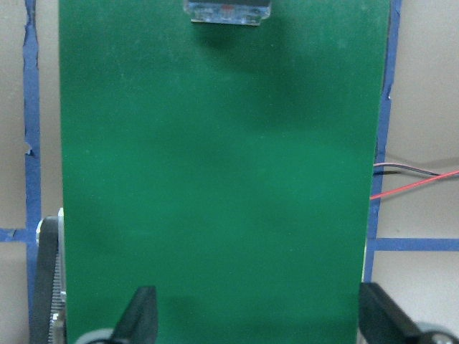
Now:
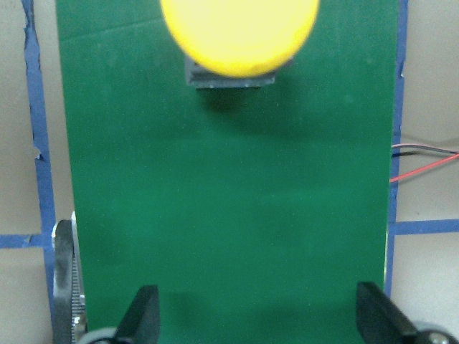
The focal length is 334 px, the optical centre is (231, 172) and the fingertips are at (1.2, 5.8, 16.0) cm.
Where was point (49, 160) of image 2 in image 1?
[39, 156]
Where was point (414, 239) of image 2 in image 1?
[393, 255]
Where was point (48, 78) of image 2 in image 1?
[44, 76]
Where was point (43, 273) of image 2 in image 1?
[24, 268]
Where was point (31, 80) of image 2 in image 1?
[28, 77]
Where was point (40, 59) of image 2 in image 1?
[38, 56]
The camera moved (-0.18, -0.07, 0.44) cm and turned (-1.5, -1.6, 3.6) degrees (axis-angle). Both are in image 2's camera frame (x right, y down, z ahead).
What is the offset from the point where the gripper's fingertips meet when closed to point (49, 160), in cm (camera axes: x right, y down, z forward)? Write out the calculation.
Match in image 1: (39, 156)
Lens distortion: small
Without the rotation = (39, 156) rotated by (1.5, 1.6, -3.6) degrees = (50, 159)
Parallax in x = 50 - 49 = 1 px, too small to triangulate
Estimated depth: about 22.2 cm
Right of the camera = (x - centre x) * depth / focal length = (49 - 231) * 22.2 / 334 = -12.1 cm
Down from the camera = (y - centre y) * depth / focal length = (160 - 172) * 22.2 / 334 = -0.8 cm
Offset = (right, down, depth) - fingertips = (-12.1, -0.8, 22.2) - (1.2, 5.8, 16.0) = (-13.3, -6.6, 6.2) cm
Would closing now pinch that exact spot? no
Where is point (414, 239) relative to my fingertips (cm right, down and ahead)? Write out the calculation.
Match in image 1: (393, 255)
Lens distortion: small
Without the rotation = (393, 255) rotated by (1.5, 1.6, -3.6) degrees = (408, 236)
Parallax in x = 408 - 414 = -6 px, too small to triangulate
Estimated depth: about 24.0 cm
Right of the camera = (x - centre x) * depth / focal length = (414 - 231) * 24.0 / 334 = 13.1 cm
Down from the camera = (y - centre y) * depth / focal length = (239 - 172) * 24.0 / 334 = 4.8 cm
Offset = (right, down, depth) - fingertips = (13.1, 4.8, 24.0) - (1.2, 5.8, 16.0) = (11.9, -1.0, 8.0) cm
Would closing now pinch that exact spot? no
